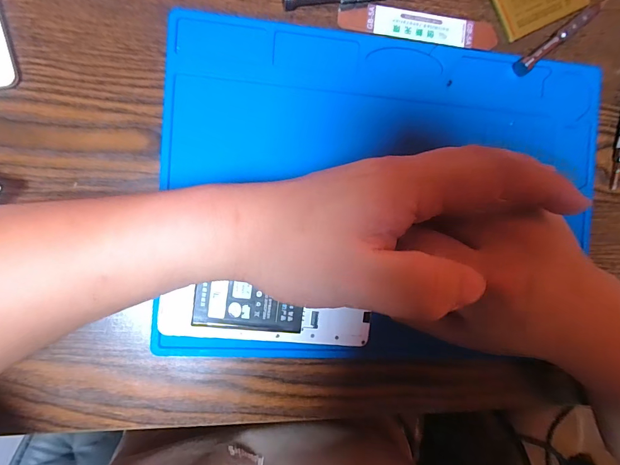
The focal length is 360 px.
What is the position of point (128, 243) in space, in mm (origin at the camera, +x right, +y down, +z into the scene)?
(-79, 5, 160)

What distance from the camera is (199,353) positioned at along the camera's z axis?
0.248 meters

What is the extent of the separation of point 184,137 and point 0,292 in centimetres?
13.4

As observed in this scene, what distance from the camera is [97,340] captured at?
241mm

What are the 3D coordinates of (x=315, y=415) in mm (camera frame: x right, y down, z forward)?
(4, 131, 262)

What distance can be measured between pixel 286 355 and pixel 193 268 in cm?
12.0

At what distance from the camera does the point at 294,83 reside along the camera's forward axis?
0.250m

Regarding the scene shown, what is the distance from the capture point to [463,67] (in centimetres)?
26.5

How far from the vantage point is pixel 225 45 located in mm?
245

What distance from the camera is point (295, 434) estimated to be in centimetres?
31.5

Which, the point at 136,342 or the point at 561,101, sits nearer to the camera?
the point at 136,342

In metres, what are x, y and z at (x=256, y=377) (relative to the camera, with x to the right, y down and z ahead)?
(-0.037, 0.102, 0.256)

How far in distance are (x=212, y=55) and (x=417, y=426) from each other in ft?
1.671

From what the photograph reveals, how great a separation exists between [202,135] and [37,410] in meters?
0.208

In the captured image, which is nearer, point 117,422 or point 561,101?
point 117,422

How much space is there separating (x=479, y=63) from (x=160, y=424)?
1.124 ft

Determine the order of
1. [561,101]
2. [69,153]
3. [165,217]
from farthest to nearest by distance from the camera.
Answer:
[561,101]
[69,153]
[165,217]

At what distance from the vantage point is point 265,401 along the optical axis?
257 millimetres

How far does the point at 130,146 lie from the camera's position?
9.47 inches

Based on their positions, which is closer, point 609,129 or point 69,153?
point 69,153

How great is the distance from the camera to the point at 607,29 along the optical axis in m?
0.283

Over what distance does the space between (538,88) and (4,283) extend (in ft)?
1.155

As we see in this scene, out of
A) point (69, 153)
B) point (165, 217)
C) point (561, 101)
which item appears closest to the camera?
point (165, 217)
